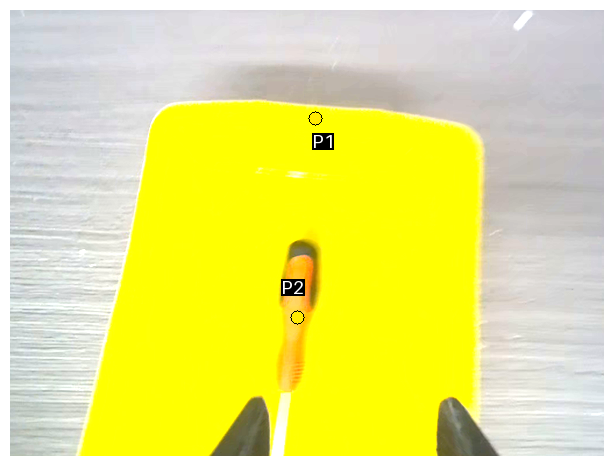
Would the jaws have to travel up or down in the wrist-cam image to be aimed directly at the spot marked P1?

up

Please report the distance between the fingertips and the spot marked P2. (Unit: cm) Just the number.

14.3

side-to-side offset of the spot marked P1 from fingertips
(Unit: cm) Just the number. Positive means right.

-2.3

